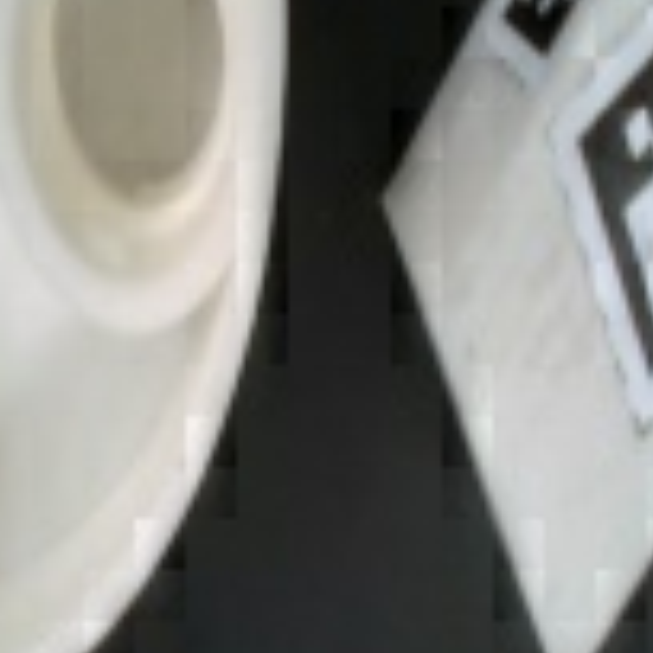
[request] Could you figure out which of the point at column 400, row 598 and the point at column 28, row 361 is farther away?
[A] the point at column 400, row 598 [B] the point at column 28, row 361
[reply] A
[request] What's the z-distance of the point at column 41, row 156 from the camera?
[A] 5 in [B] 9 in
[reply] A
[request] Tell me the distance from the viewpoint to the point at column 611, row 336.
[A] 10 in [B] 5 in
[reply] B
